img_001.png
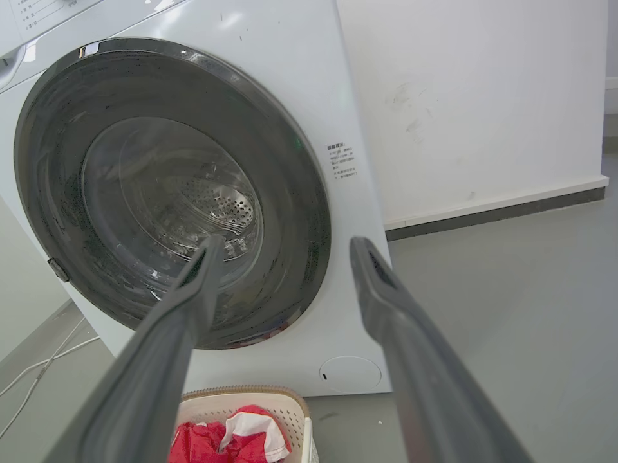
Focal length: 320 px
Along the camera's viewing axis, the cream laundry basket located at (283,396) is 21.4 in out.
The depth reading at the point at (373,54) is 34.8 in.
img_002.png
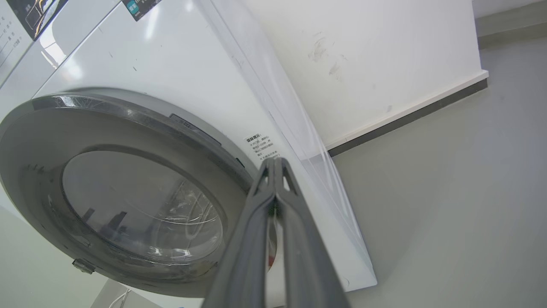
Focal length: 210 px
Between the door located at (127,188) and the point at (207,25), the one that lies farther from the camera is the door located at (127,188).
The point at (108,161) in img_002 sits 13.7 in from the camera.
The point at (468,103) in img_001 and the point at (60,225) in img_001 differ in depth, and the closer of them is the point at (60,225) in img_001.
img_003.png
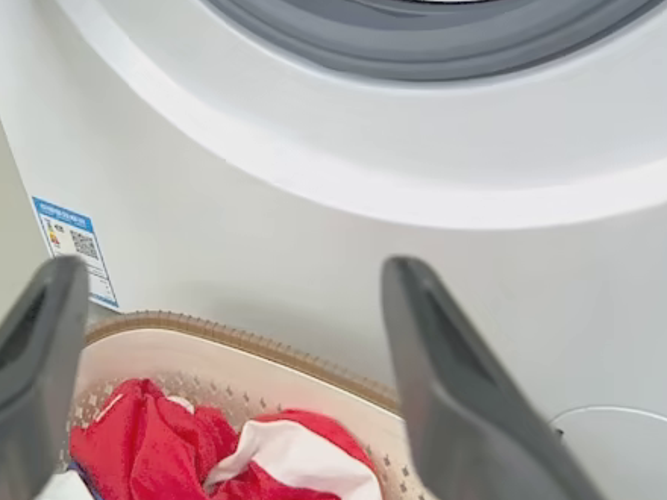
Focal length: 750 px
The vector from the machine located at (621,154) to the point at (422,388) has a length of 12.7 in.
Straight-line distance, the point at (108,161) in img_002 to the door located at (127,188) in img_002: 3.0 in.
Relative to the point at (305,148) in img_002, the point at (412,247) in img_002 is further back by 6.6 in.
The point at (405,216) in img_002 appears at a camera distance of 24.4 in.
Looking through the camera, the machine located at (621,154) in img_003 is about 15.1 in away.
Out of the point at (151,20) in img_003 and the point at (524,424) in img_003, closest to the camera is the point at (524,424) in img_003.
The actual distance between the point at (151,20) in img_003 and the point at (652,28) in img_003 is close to 11.1 in.
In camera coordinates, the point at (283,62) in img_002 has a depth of 31.5 in.
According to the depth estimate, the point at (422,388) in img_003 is 3.6 in from the camera.
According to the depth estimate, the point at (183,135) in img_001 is 16.6 in from the camera.
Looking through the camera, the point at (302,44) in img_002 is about 30.4 in away.
